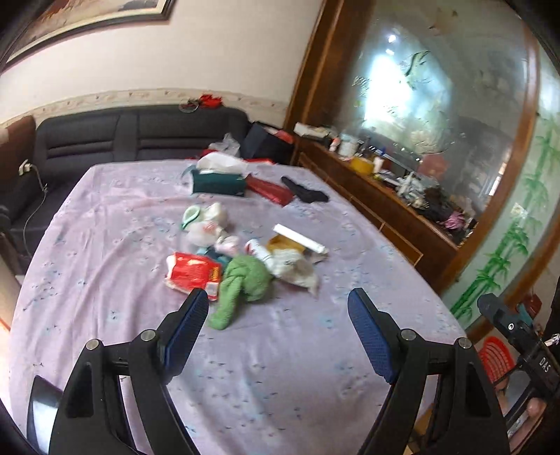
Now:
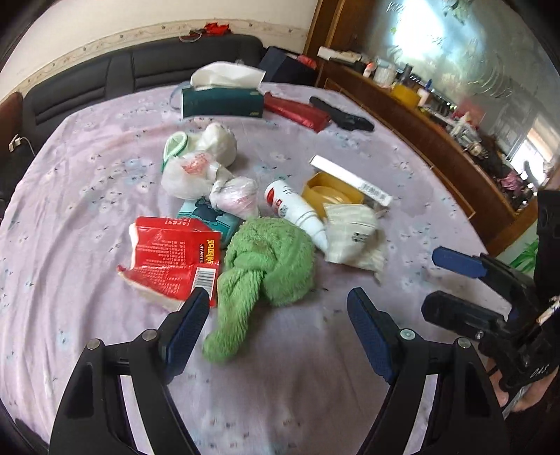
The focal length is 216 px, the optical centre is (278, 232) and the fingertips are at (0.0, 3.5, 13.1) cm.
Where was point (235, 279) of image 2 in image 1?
[228, 282]
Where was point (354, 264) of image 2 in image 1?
[293, 282]
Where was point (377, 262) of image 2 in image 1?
[309, 283]
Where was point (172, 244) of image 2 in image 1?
[195, 268]
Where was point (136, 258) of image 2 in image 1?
[172, 274]
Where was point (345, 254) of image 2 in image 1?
[281, 271]
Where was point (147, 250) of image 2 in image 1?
[179, 270]
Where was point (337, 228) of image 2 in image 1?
[277, 259]
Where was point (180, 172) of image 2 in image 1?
[201, 230]
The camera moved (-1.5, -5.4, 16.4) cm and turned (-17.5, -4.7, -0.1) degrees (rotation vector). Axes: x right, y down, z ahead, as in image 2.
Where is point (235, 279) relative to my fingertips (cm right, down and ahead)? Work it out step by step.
Same point in image 1: (228, 282)
Lens distortion: small
With the camera's turn undone = (228, 282) rotated by (17.5, 4.7, 0.1) degrees = (247, 215)
Parallax in y = 215 - 279 = -64 px
Pixels from centre = 215 - 232 = -17 px
Depth = (focal length * move down - pixels from centre * move ahead) / parallax = (216 * (-5.4) - (-17) * 16.4) / (-64) = (-1166.4 - (-278.8)) / (-64) = -887.6 / (-64) = 13.9 cm
Right of the camera ~ -2.9 cm
Down from the camera ~ 3.1 cm
Offset = (right, down, depth) - fingertips = (-2.9, 3.1, 13.9) - (0.0, 3.5, 13.1) = (-2.9, -0.4, 0.8) cm
Between the fingers? maybe
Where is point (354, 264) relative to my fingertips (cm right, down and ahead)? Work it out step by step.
Same point in image 1: (293, 282)
Lens distortion: small
With the camera's turn undone = (293, 282) rotated by (17.5, 4.7, 0.1) degrees = (311, 215)
Parallax in y = 215 - 264 = -49 px
Pixels from centre = 215 - 232 = -17 px
Depth = (focal length * move down - pixels from centre * move ahead) / parallax = (216 * (-5.4) - (-17) * 16.4) / (-49) = (-1166.4 - (-278.8)) / (-49) = -887.6 / (-49) = 18.1 cm
Right of the camera ~ 6.7 cm
Down from the camera ~ 2.8 cm
Offset = (right, down, depth) - fingertips = (6.7, 2.8, 18.1) - (0.0, 3.5, 13.1) = (6.7, -0.7, 5.0) cm
Between the fingers? no
